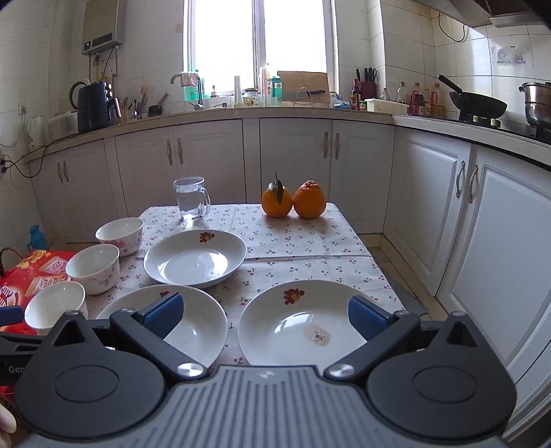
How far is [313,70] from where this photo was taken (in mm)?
1558

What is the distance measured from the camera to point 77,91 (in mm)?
1316

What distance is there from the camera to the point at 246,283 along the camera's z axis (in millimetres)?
405

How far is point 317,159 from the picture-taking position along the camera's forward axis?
4.258 ft

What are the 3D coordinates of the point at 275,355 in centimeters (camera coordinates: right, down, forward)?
(0.9, 13.5, 27.0)

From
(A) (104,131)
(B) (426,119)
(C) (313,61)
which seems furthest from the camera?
(C) (313,61)

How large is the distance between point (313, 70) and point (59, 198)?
2.010 metres

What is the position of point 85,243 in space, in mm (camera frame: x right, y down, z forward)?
(-1284, 50, 1481)

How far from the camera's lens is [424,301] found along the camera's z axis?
1029 mm

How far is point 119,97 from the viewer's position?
146.3cm

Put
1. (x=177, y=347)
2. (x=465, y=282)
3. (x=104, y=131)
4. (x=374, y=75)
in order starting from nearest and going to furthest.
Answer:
1. (x=177, y=347)
2. (x=465, y=282)
3. (x=104, y=131)
4. (x=374, y=75)

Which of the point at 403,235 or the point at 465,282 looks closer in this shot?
the point at 465,282

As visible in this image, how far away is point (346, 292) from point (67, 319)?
1.061 ft

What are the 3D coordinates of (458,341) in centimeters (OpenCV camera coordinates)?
(6.9, 3.7, 6.7)

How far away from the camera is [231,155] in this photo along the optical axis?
1284 millimetres

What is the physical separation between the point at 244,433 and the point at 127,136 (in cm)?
151.0

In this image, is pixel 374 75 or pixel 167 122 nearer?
pixel 167 122

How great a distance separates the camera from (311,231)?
0.567 metres

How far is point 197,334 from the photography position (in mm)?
297

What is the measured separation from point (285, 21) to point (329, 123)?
3.346 ft

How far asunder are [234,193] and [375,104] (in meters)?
0.935

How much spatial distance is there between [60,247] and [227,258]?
159.2 centimetres

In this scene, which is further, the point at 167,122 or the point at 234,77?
the point at 234,77
